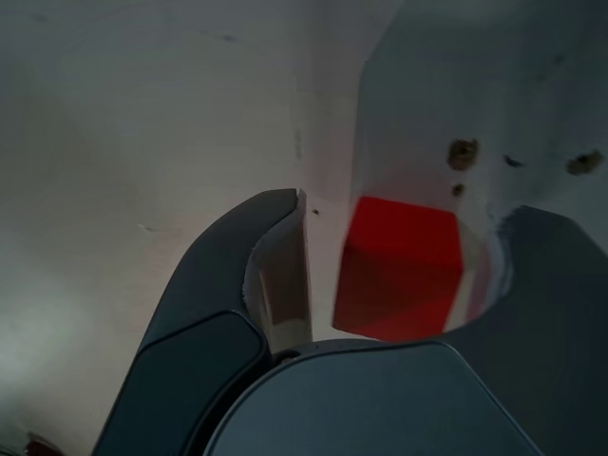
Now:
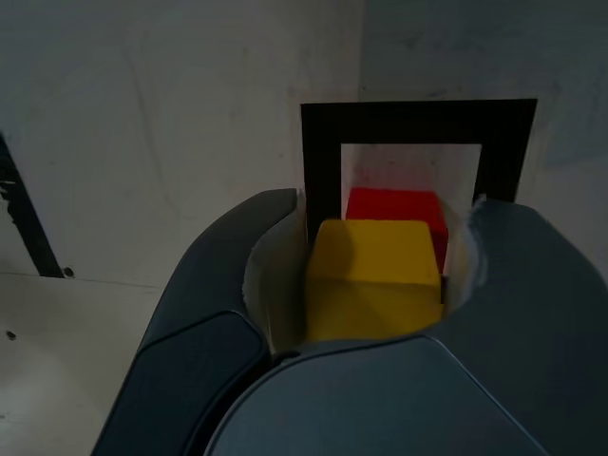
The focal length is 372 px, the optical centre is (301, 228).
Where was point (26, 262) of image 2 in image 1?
out of view
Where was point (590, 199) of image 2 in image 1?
out of view
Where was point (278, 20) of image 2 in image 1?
out of view
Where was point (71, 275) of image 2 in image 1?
out of view
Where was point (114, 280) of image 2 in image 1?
out of view
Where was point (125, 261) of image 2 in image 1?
out of view
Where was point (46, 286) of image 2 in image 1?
out of view
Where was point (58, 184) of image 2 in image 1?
out of view
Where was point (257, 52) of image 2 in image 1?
out of view
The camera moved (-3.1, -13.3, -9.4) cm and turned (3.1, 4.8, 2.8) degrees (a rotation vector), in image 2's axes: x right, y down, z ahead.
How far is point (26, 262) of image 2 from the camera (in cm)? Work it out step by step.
Same point in image 1: out of view, so can't triangulate
Depth ≈ 25.0 cm
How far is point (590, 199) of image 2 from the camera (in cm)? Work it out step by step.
Same point in image 1: out of view, so can't triangulate
Depth ≈ 16.3 cm
